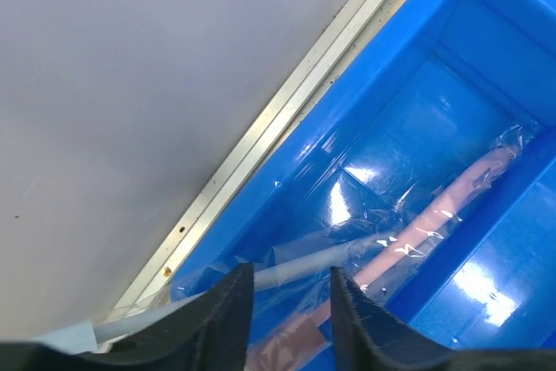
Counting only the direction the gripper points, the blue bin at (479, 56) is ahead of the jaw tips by 4 inches.
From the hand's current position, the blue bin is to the right.
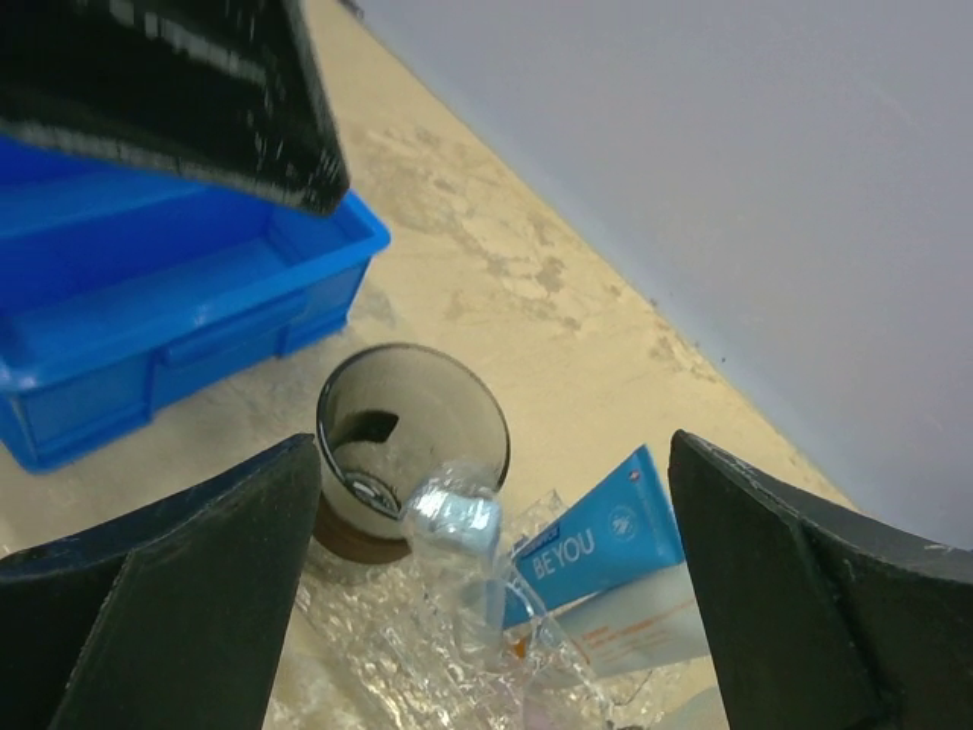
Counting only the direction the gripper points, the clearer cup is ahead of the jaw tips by 3 inches.
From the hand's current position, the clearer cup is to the left.
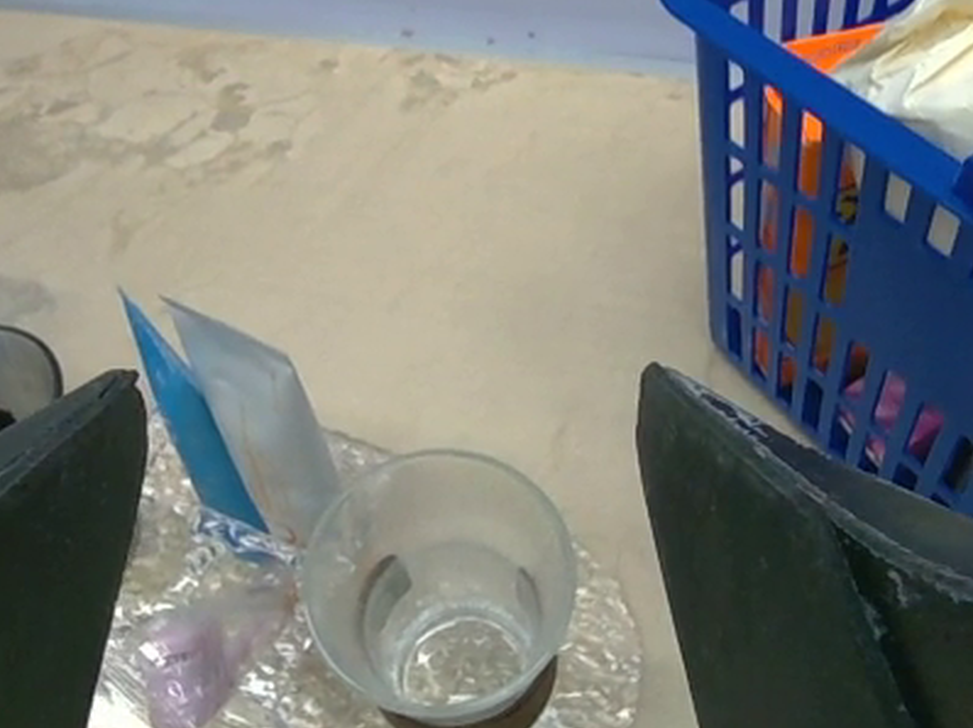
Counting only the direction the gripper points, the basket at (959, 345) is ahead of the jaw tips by 3 inches.
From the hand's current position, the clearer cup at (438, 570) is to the right.
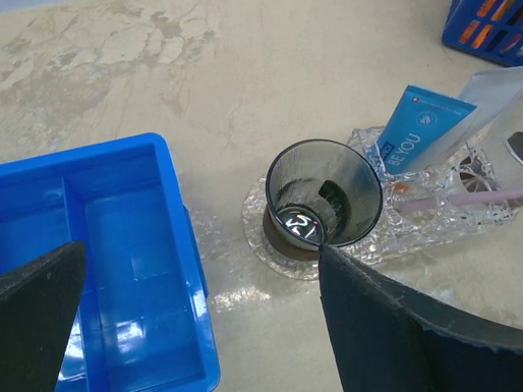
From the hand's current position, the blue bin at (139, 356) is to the left.
